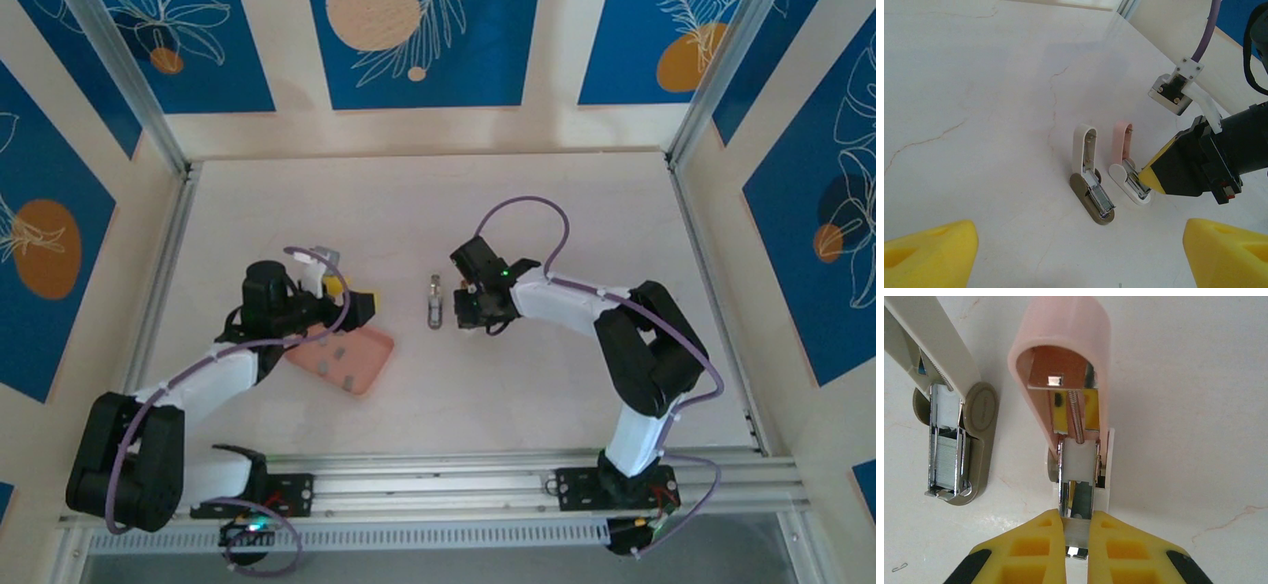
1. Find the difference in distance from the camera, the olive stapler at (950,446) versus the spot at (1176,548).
4.3 centimeters
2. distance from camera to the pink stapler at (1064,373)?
5.7 centimeters
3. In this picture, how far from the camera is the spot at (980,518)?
13.1 centimeters
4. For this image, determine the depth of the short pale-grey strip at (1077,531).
9.2 centimeters
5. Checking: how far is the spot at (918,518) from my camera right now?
13.8 centimeters
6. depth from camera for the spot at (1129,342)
10.8 centimeters
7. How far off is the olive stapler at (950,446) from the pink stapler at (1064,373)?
7.8 centimeters
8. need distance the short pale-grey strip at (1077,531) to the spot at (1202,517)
6.2 centimeters
